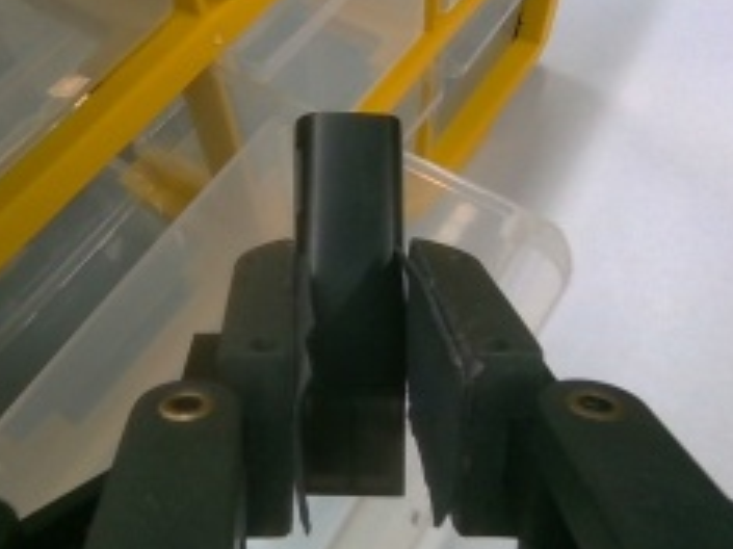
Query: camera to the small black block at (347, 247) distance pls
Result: It's 0.094m away.
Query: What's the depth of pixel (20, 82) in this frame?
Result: Maybe 0.128m.
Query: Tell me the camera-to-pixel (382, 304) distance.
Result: Somewhere near 0.093m.
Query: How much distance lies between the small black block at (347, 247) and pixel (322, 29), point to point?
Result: Approximately 0.143m.
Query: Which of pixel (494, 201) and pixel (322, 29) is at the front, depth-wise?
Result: Pixel (494, 201) is closer.
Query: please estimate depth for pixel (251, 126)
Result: Roughly 0.184m.
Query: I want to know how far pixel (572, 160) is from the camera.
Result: Close to 0.407m.
